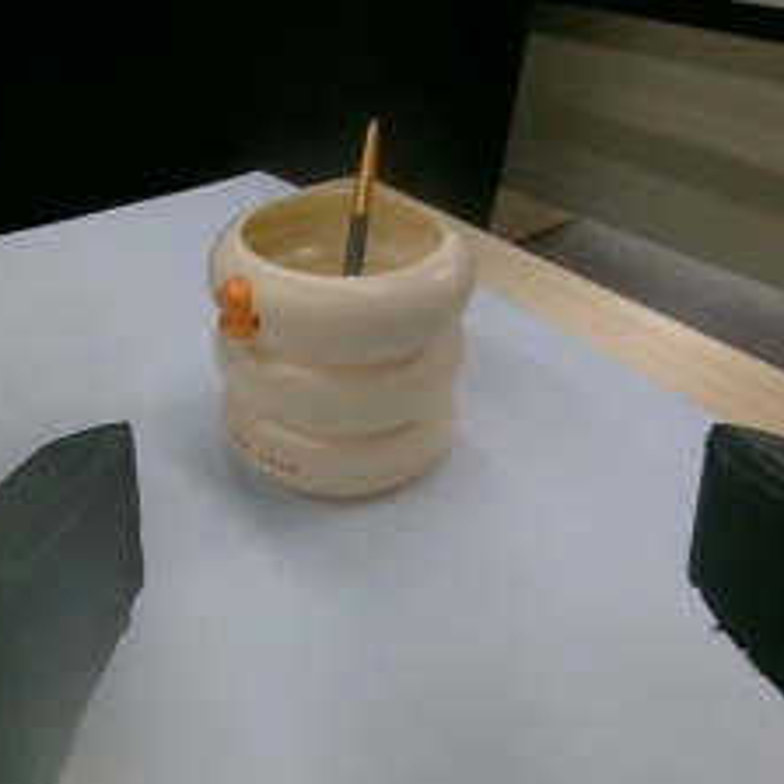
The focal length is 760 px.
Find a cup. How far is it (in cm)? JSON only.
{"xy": [334, 344], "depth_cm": 26.0}
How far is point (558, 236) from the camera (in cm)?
166.0
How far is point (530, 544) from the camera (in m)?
0.294
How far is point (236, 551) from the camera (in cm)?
28.9
